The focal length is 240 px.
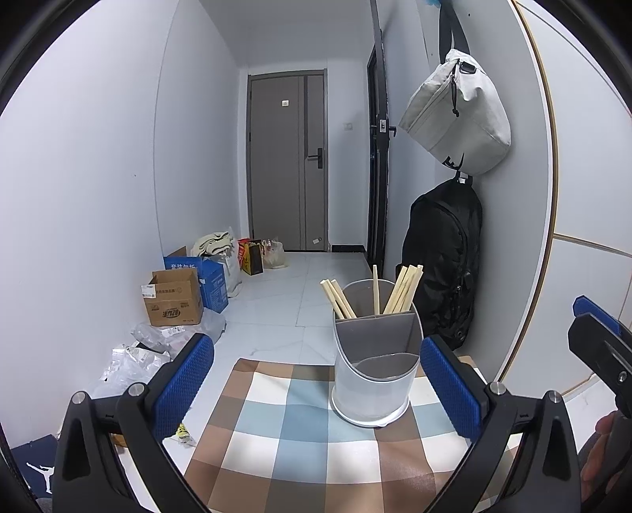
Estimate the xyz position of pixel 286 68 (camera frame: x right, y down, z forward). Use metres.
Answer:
(-0.295, -2.066, 1.863)

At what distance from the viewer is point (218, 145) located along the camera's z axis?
173.1 centimetres

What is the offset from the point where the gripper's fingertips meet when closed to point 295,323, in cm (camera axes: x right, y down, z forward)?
(-10.3, 25.2, 113.0)

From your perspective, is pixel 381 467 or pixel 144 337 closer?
pixel 381 467

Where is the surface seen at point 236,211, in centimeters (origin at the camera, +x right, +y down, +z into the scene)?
(-79.0, -57.9, 229.5)

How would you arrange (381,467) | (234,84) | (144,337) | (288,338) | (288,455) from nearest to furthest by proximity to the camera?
1. (381,467)
2. (288,455)
3. (144,337)
4. (288,338)
5. (234,84)

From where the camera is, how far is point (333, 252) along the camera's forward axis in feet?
8.236

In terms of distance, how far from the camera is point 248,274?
1893 mm

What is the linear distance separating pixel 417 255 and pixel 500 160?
0.299 metres

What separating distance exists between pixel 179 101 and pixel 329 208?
1.707 m

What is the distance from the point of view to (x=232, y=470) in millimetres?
198

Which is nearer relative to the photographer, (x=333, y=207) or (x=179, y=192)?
(x=179, y=192)

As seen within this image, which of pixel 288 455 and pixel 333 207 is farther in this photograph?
pixel 333 207

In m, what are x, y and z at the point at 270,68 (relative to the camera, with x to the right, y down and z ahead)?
(-0.463, -2.095, 1.862)

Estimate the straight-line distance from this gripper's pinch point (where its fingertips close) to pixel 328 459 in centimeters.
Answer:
21.6

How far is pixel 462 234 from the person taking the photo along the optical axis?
41.8cm

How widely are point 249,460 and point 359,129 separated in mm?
2499

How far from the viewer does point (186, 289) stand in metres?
0.935

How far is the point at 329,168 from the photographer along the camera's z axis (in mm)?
2241

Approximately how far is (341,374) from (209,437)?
197 millimetres

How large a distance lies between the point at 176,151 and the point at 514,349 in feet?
5.579

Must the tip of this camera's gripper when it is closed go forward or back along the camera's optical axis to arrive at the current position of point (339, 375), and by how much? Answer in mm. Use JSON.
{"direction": "forward", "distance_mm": 143}

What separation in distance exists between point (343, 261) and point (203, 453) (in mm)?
2072

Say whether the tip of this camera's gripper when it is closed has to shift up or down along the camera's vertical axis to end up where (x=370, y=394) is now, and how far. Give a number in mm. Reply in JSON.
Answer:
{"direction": "down", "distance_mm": 106}

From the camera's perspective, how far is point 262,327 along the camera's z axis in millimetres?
1223

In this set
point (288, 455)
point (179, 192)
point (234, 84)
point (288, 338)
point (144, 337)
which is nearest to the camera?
point (288, 455)

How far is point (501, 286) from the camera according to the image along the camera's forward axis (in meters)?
0.393
